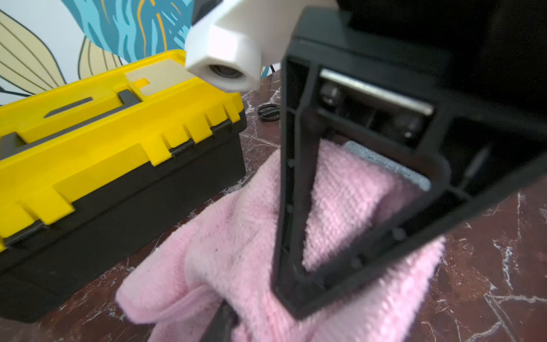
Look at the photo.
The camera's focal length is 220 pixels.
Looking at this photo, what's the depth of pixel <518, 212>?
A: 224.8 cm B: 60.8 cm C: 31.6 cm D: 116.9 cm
C
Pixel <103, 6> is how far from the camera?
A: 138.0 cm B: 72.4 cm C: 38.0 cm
C
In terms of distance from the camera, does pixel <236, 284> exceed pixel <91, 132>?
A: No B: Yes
A
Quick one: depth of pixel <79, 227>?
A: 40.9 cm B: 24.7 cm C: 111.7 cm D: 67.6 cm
B
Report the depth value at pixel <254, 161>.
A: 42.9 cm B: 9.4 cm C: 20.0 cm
A
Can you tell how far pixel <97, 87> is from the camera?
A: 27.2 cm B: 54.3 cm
A
